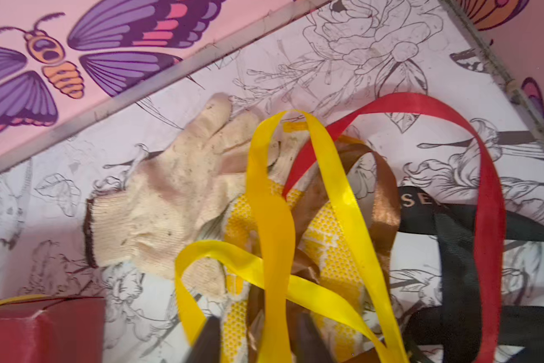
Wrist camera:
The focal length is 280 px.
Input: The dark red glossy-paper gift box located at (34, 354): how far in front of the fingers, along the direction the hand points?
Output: 2.4 inches
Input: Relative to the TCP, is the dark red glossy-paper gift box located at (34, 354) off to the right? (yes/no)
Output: no
